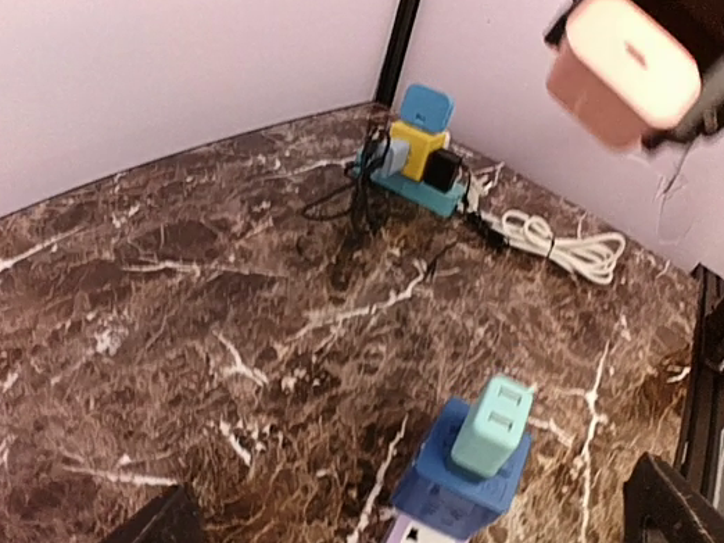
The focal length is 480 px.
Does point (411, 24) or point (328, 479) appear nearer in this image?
point (328, 479)

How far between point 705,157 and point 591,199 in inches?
9.20

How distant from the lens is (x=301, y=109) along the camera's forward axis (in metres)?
0.828

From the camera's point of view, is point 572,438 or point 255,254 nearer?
point 572,438

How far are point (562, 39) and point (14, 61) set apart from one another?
53.6 centimetres

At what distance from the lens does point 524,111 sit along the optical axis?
830mm

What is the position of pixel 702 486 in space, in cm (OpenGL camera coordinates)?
(33.2, -21.4, -35.1)

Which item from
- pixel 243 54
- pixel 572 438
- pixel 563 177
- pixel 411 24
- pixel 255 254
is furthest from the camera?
pixel 411 24

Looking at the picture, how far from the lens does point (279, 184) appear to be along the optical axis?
60.6 cm

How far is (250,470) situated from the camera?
309mm

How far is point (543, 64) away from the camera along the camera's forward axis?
76.8cm

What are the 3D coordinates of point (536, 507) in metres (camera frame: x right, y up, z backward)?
(0.134, -0.185, -0.324)

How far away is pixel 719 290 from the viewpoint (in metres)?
0.653

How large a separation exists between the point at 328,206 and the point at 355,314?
0.612 ft

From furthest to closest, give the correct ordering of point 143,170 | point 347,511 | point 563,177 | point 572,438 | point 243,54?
1. point 563,177
2. point 243,54
3. point 143,170
4. point 572,438
5. point 347,511

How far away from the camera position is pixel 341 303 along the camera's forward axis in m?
0.460

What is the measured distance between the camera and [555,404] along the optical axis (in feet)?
1.344

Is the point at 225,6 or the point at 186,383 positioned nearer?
the point at 186,383

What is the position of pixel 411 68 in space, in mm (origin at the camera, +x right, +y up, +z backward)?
(103, 430, -946)

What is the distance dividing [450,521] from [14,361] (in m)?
0.354

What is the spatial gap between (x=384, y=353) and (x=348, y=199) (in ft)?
0.830

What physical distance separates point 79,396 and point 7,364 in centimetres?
7.8

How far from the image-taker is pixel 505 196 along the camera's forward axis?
721mm
